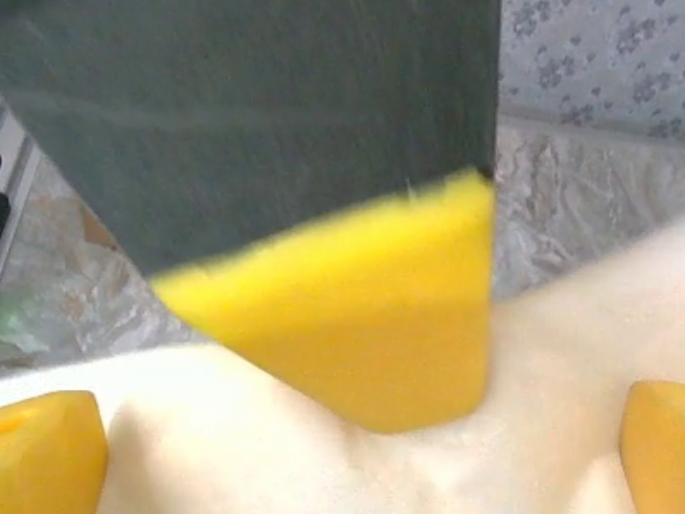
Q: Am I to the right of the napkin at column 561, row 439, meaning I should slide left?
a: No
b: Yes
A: a
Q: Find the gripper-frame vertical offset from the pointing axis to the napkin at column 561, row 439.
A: 0.003 metres down
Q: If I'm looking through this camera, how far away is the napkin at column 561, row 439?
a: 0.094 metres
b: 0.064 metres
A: a
